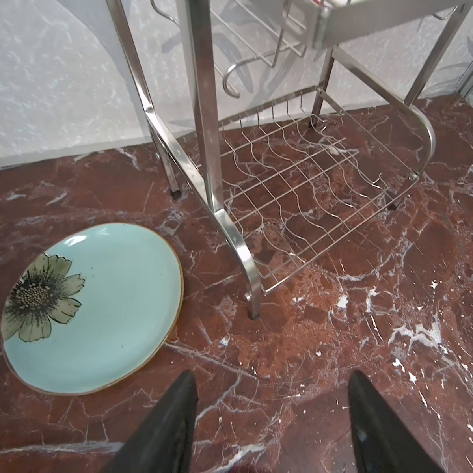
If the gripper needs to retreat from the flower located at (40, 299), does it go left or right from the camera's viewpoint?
right
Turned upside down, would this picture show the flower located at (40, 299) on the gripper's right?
yes
